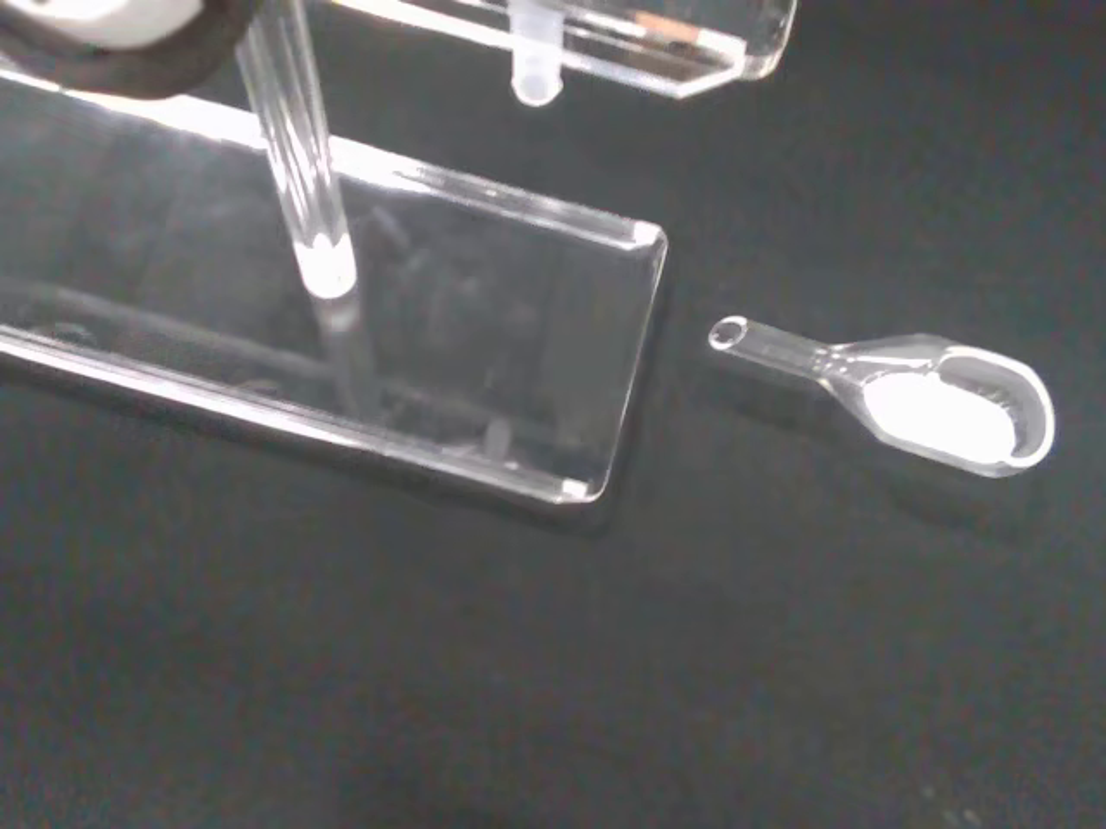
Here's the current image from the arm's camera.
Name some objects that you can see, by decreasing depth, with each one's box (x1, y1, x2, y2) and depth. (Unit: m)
- clear acrylic stand: [0, 0, 665, 504]; 0.331 m
- clear glass weighing funnel: [709, 316, 1056, 477]; 0.328 m
- white plastic tube: [238, 0, 358, 301]; 0.230 m

